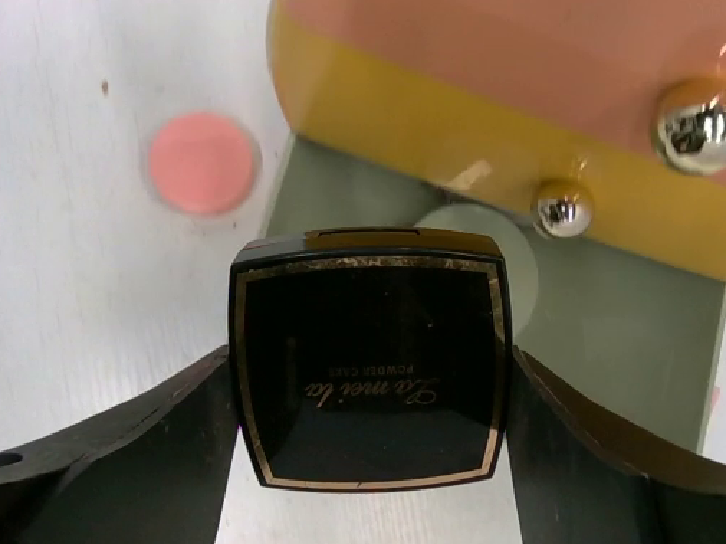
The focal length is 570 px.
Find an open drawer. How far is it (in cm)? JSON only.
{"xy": [627, 321], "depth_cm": 27.9}
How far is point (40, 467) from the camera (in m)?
0.07
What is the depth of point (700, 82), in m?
0.13
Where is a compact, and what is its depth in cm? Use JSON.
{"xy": [365, 370], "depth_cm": 13.3}
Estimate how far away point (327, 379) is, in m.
0.13
